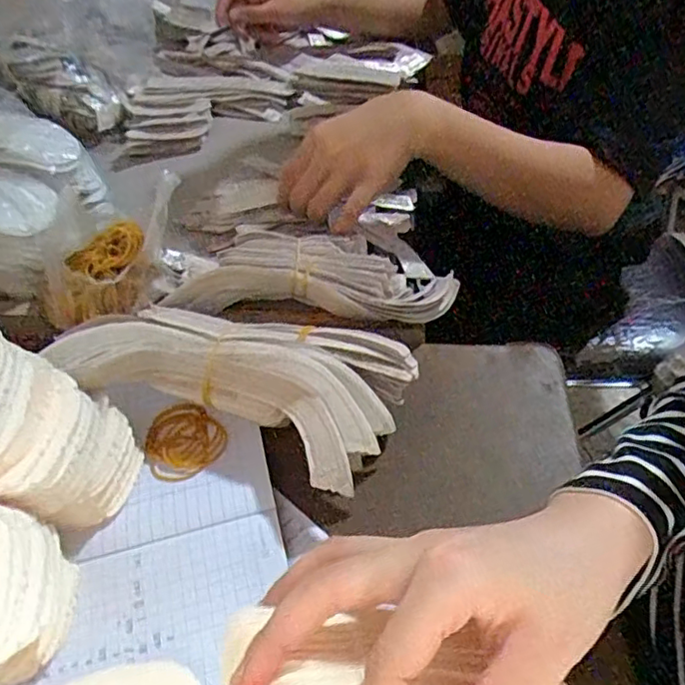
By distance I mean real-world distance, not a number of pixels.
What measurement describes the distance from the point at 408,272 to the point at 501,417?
162mm

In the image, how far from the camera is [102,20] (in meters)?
0.803

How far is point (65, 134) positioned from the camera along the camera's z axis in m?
0.564

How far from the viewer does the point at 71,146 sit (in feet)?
1.858

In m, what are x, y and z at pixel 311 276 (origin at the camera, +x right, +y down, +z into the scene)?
(-0.026, -0.055, 0.491)

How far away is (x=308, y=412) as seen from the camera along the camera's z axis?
0.389 m

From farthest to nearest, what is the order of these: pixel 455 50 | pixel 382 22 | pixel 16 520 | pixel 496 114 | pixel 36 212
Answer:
pixel 382 22
pixel 455 50
pixel 496 114
pixel 36 212
pixel 16 520

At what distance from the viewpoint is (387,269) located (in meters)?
0.497

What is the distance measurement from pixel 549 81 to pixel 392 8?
0.388m

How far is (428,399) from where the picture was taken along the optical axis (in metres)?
0.468

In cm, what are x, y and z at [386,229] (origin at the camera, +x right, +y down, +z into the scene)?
(4.3, -11.1, 57.5)

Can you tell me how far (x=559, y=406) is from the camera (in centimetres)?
45.1

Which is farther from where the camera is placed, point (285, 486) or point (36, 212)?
point (36, 212)

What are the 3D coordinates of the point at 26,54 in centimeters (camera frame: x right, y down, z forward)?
(-38.0, -34.7, 70.9)

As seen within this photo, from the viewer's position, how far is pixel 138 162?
0.713 metres

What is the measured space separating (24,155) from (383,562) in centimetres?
49.1

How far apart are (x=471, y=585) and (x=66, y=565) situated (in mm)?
276

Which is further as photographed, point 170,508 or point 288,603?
point 170,508

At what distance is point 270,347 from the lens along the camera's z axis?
420 mm

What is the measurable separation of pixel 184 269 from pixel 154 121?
12.53 inches

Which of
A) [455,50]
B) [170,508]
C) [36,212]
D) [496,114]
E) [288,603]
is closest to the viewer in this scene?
[288,603]

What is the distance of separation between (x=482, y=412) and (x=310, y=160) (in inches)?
10.43

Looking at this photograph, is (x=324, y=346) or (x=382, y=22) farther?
(x=382, y=22)
